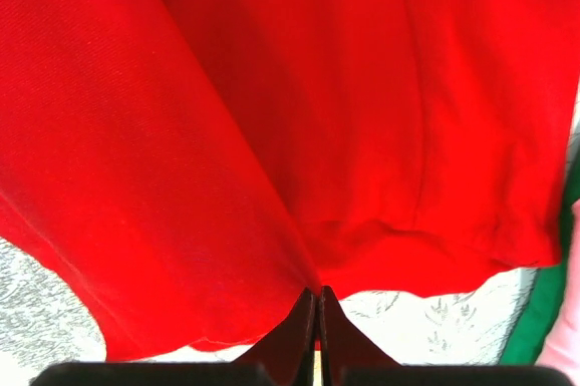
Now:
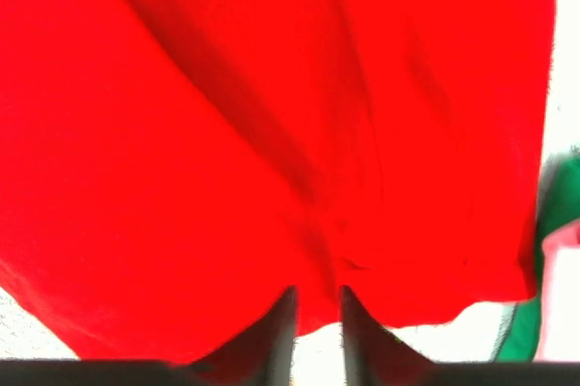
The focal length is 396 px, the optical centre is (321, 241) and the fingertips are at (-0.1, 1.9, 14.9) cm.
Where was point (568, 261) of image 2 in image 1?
out of view
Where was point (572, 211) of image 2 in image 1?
out of view
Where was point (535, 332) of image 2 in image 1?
[556, 299]
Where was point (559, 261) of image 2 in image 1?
out of view
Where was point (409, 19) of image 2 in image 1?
out of view
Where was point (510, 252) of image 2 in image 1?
[539, 217]
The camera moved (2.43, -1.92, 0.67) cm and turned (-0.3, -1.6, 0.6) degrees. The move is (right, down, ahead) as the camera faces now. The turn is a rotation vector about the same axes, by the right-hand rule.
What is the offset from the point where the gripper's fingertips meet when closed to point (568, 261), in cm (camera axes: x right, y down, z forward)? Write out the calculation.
Match in image 1: out of view, so can't triangulate
Estimated depth ≈ 15.5 cm
Right of the camera = (x - centre x) × depth / focal length = (568 - 321) × 15.5 / 396 = 9.7 cm
Down from the camera = (y - centre y) × depth / focal length = (261 - 241) × 15.5 / 396 = 0.8 cm
Offset = (right, down, depth) - fingertips = (9.7, 0.8, 15.5) - (-0.1, 1.9, 14.9) = (9.8, -1.1, 0.6) cm
Is that point where the fingertips would close? no
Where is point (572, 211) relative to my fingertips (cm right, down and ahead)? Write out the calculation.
Match in image 1: out of view, so can't triangulate
Estimated depth ≈ 16.9 cm
Right of the camera ≈ 10.9 cm
Down from the camera ≈ -1.3 cm
Offset = (right, down, depth) - fingertips = (10.9, -1.3, 16.9) - (-0.1, 1.9, 14.9) = (11.0, -3.2, 2.0) cm
Is that point where the fingertips would close? no
